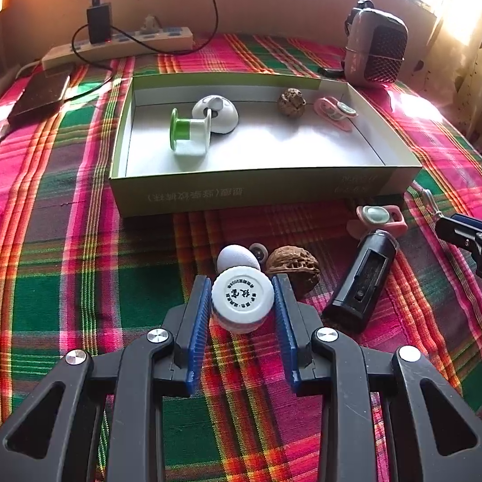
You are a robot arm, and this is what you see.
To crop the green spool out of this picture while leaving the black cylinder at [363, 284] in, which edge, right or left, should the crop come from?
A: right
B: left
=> B: left
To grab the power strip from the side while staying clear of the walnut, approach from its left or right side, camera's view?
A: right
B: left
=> B: left
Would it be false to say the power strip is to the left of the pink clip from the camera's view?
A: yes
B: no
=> B: no
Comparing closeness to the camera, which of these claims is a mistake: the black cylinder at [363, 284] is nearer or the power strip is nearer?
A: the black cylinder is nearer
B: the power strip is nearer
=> B: the power strip is nearer
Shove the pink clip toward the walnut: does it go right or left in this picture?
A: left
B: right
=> A: left
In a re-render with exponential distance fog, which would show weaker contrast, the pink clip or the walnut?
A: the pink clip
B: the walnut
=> B: the walnut
